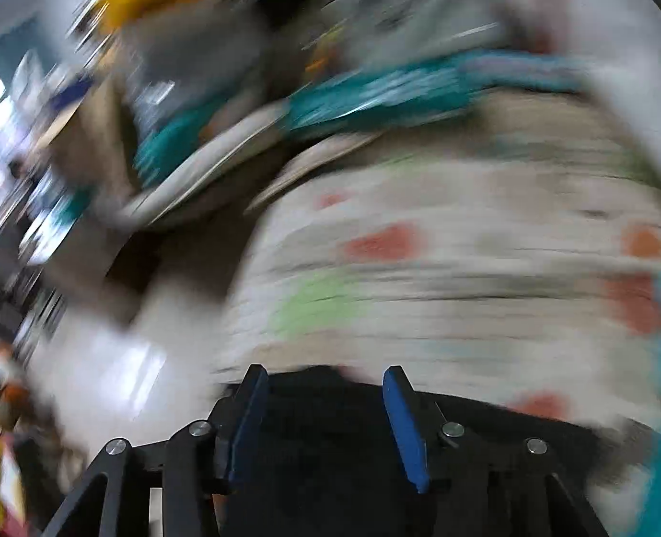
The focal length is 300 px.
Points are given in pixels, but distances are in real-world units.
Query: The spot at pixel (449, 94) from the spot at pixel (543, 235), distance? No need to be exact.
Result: The actual distance between the spot at pixel (449, 94) and the spot at pixel (543, 235) is close to 25 cm.
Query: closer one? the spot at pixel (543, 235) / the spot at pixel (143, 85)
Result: Of the spot at pixel (543, 235) and the spot at pixel (143, 85), the one in front from the camera's view is the spot at pixel (543, 235).
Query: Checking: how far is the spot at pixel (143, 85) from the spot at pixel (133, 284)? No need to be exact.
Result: As the crow flies, the spot at pixel (143, 85) to the spot at pixel (133, 284) is 83 cm.
